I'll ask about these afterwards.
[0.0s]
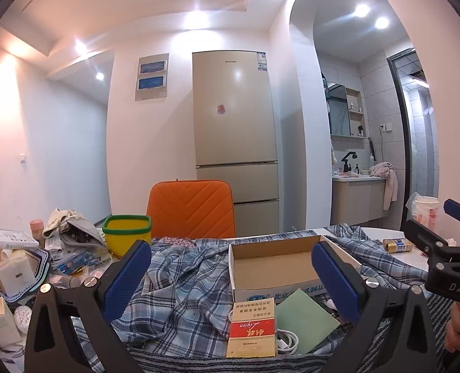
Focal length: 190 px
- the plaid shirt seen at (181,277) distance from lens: 346 millimeters
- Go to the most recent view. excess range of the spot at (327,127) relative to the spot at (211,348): 1109 millimeters
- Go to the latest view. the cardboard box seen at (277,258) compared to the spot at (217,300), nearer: The spot at (217,300)
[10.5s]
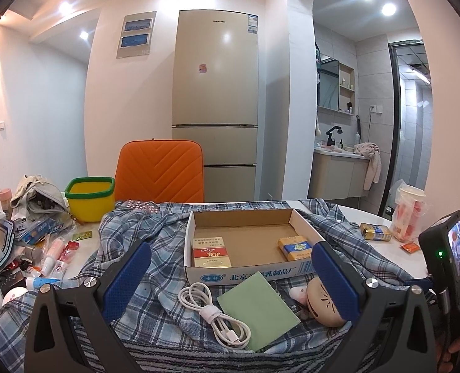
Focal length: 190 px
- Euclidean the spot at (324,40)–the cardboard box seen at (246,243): 2269 millimeters
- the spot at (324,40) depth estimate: 1443 millimeters
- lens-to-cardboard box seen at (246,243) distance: 368 millimeters
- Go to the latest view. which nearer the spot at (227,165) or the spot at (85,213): The spot at (85,213)
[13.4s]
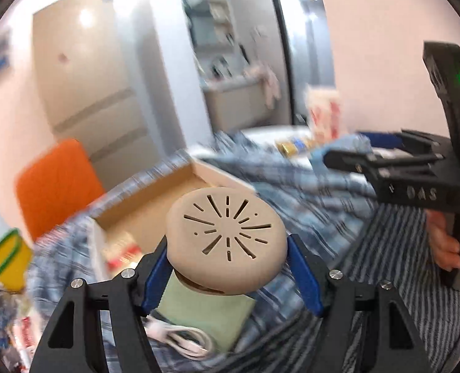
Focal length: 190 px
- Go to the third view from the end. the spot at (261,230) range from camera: 1225 millimeters
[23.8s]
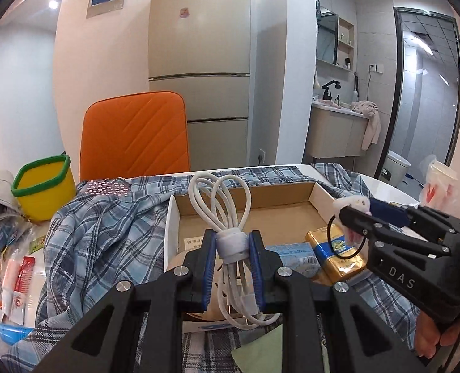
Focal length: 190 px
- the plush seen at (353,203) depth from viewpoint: 155 millimeters
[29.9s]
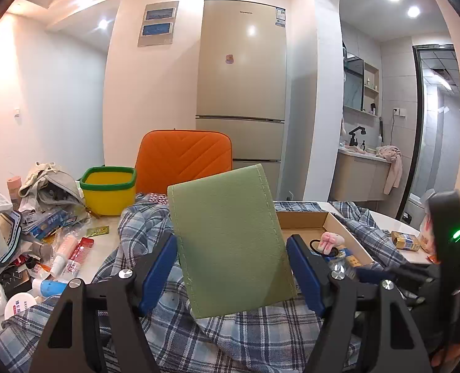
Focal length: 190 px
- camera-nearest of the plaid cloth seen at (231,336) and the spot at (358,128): The plaid cloth seen at (231,336)
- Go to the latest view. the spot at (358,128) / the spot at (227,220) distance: 1865 millimeters
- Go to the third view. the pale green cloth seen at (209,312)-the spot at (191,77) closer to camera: The pale green cloth seen at (209,312)
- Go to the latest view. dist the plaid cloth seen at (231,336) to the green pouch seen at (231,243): 134 millimeters
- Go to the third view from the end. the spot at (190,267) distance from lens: 87 millimeters
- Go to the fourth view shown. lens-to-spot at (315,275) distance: 195 millimeters
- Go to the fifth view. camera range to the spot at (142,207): 377 millimeters
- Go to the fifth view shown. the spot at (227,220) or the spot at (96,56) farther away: The spot at (96,56)
